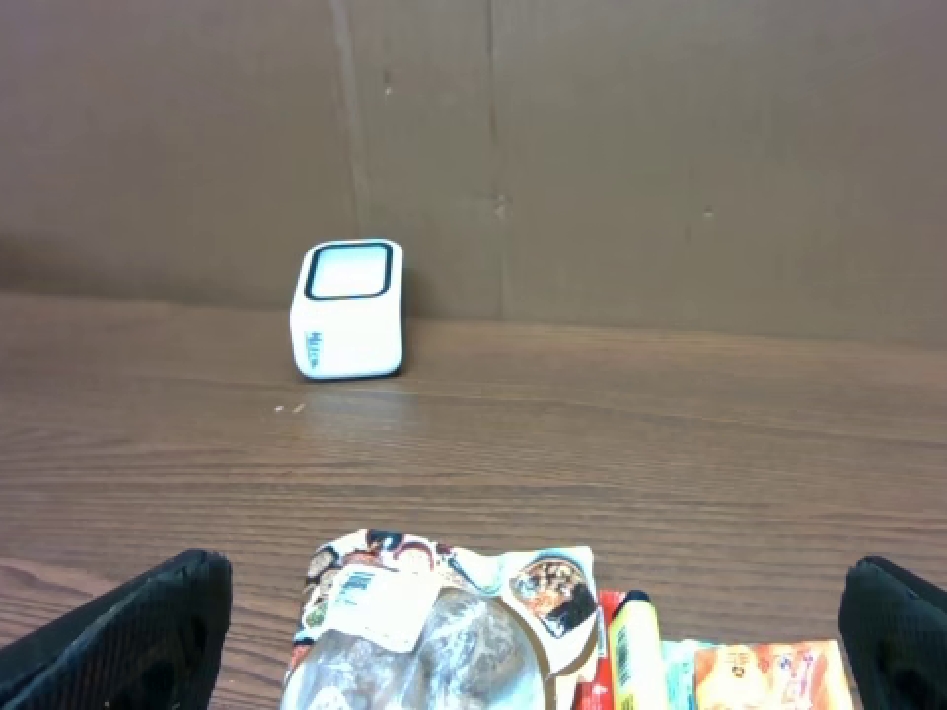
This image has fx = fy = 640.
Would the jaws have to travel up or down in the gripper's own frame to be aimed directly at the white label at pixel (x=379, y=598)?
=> down
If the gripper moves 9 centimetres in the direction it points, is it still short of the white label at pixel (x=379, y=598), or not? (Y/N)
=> Y
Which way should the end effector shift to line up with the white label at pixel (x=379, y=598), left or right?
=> left
